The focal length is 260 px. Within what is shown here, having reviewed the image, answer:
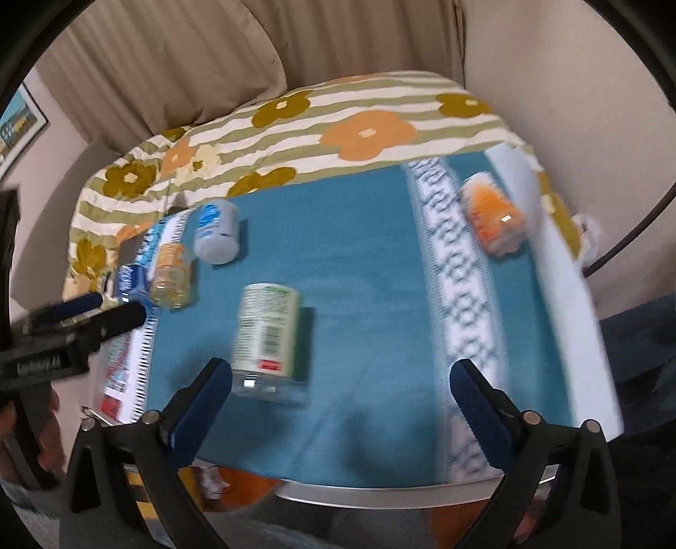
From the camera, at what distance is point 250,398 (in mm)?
252

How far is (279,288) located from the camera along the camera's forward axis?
0.235 metres

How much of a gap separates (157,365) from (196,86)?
1419mm

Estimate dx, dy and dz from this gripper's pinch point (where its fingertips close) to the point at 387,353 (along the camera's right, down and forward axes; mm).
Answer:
(46, 28, 116)

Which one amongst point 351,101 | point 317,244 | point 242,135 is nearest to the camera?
point 317,244

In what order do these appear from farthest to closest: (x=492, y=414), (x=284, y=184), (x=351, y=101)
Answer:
1. (x=351, y=101)
2. (x=284, y=184)
3. (x=492, y=414)

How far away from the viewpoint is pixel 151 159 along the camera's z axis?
99.1cm

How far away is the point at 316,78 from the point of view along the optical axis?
1013 mm

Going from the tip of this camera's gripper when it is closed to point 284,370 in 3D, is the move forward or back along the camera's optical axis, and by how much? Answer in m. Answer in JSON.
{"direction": "forward", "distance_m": 0.083}

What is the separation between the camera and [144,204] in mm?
841

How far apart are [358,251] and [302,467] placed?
245 mm

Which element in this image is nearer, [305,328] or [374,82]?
[305,328]

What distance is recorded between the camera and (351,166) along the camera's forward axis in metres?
0.641

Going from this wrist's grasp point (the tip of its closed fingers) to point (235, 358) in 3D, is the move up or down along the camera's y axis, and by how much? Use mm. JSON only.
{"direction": "down", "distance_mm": 26}

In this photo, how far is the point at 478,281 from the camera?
9.98 inches

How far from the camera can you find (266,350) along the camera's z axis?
21.0 cm

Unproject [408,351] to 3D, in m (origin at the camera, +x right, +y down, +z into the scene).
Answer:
(0.067, 0.062, 0.241)

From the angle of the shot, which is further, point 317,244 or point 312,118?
point 312,118

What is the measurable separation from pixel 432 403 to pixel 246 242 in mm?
310

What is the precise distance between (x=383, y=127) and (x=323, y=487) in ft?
2.830

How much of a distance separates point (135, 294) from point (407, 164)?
1.518 feet

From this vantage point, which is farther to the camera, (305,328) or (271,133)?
(271,133)

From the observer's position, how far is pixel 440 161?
0.351 meters

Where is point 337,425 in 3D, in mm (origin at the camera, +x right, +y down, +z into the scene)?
(-2, 132, 224)

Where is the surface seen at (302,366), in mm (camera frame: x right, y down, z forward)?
(-38, 81, 257)

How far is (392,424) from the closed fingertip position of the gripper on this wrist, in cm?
13.3

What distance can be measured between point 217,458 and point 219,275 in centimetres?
24.0
